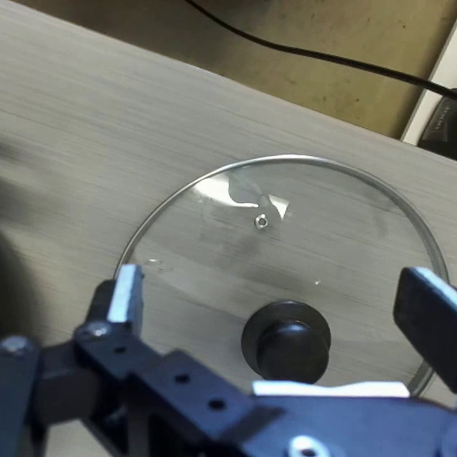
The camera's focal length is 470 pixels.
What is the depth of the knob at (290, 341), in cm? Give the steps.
Real span ≈ 6.3 cm
Endpoints: (241, 336), (330, 345)
Apparent span = √((330 − 241)² + (345 − 336)²) = 89 px
Depth = focal length × real span ÷ apparent span = 470 × 6.3 ÷ 89 = 33.3 cm
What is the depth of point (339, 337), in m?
0.352
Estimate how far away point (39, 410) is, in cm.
10.4
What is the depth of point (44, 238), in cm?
33.7
